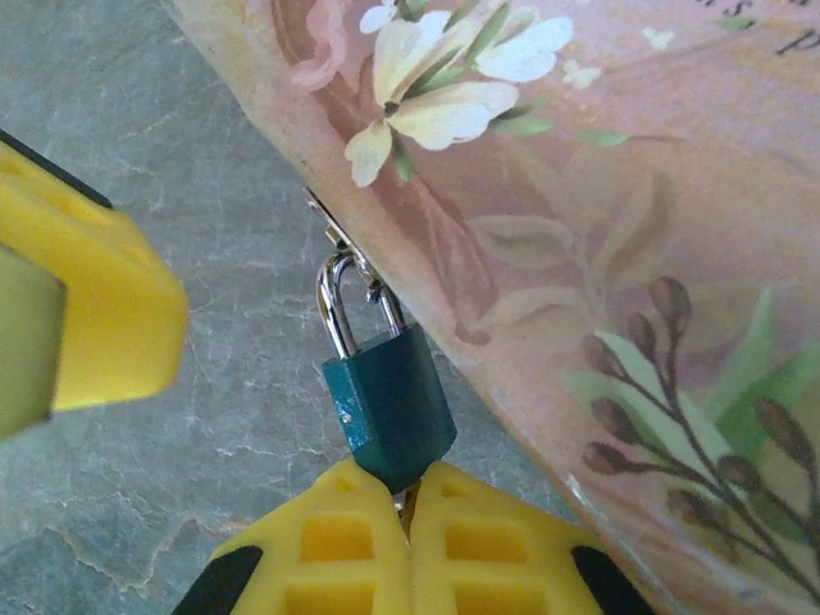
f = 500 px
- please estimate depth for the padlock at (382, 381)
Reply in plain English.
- Around 85 mm.
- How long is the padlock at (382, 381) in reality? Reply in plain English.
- Roughly 42 mm.
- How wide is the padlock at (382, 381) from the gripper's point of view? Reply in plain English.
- Just about 19 mm.
